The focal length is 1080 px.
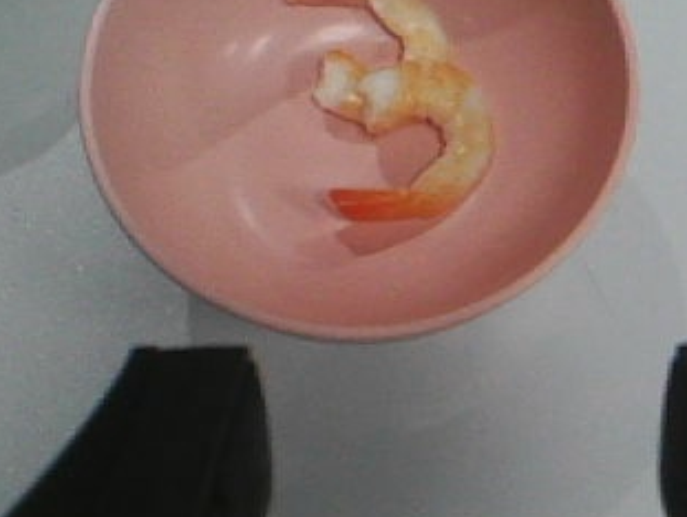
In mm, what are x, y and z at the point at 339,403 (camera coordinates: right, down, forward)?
(-1, 38, 299)

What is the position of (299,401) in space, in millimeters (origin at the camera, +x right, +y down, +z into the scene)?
(-11, 38, 300)

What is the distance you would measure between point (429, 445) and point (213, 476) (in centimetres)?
20.3

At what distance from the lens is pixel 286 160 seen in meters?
0.314

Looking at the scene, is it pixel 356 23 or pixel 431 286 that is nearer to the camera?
pixel 431 286

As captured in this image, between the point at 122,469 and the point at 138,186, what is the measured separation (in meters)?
0.184

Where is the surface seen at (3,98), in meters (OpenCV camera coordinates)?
(-0.101, -0.048, 0.334)

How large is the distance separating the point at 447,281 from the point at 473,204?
0.088ft

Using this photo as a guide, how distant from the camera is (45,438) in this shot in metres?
0.300

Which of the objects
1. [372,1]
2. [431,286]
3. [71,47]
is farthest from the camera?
[71,47]

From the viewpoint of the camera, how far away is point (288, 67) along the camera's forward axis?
320mm

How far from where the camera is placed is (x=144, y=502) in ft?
0.306

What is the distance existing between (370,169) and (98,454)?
0.219 metres

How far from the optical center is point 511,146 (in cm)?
30.4

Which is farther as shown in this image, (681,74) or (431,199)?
(681,74)

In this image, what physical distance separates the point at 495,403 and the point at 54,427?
11.6 centimetres

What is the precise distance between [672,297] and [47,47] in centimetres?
20.2

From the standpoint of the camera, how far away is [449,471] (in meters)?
0.292

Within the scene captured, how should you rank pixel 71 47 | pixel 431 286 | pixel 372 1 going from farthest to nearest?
pixel 71 47 > pixel 372 1 > pixel 431 286

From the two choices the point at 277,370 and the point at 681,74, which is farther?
the point at 681,74

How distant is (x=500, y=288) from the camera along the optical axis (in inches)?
9.78

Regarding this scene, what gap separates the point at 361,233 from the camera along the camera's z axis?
305mm

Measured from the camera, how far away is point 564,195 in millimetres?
279
